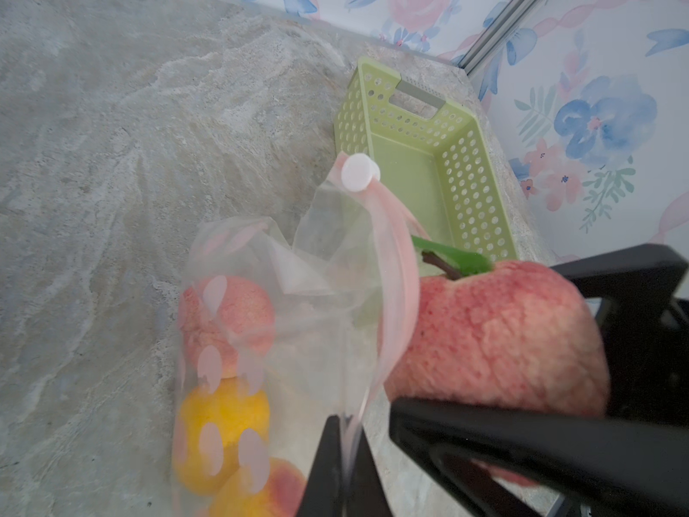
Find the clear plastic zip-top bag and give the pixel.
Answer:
[326,250]

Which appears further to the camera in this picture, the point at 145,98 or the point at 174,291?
the point at 145,98

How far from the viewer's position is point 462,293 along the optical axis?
93mm

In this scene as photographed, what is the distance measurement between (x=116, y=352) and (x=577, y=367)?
266 mm

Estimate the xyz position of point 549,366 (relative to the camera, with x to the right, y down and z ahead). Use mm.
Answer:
(56, 28, 79)

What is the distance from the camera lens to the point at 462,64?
0.699 metres

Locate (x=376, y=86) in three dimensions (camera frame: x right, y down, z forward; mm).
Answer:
(40, -202, 366)

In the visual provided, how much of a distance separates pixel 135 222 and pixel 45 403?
0.130 meters

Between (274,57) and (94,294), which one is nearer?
(94,294)

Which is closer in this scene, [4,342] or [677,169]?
[4,342]

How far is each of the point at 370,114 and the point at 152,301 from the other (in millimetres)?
334

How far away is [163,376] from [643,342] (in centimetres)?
27.8

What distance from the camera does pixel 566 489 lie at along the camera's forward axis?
6.5 cm

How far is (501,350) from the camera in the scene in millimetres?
81

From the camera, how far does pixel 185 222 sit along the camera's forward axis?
0.261m

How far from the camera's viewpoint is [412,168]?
44.8 centimetres

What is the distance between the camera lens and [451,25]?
1.961ft

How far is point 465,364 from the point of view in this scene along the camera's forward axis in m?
0.083
